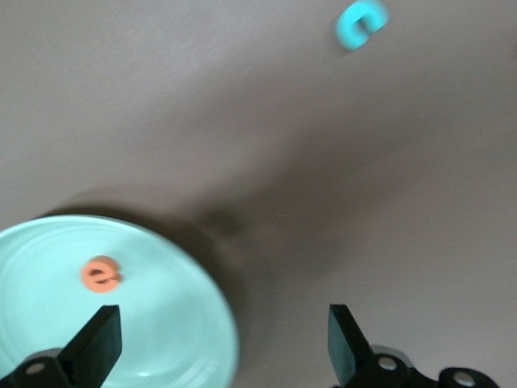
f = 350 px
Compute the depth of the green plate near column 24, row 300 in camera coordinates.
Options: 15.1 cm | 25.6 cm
25.6 cm
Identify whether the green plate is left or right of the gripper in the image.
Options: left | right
left
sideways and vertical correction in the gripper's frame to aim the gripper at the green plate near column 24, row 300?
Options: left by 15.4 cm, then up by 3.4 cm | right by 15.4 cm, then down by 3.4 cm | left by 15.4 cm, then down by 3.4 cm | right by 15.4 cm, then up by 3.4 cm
left by 15.4 cm, then down by 3.4 cm
